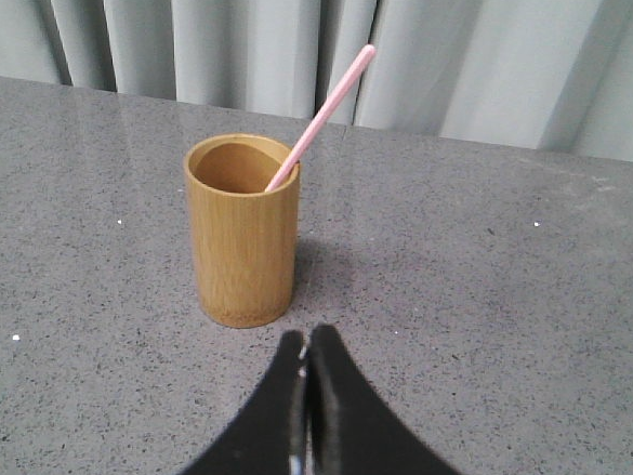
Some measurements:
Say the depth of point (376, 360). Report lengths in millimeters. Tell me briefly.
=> The distance from the camera to point (376, 360) is 404 millimeters.
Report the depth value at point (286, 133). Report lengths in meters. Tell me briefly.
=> In camera coordinates, point (286, 133) has a depth of 0.665 meters.
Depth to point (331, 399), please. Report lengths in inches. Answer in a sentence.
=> In this image, the depth of point (331, 399) is roughly 3.3 inches.
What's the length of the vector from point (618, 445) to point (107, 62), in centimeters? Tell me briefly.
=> The 3D distance between point (618, 445) and point (107, 62) comes to 71.9 centimeters.
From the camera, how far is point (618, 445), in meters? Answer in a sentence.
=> From where the picture was taken, point (618, 445) is about 0.368 meters away.
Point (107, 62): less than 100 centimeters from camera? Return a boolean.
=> True
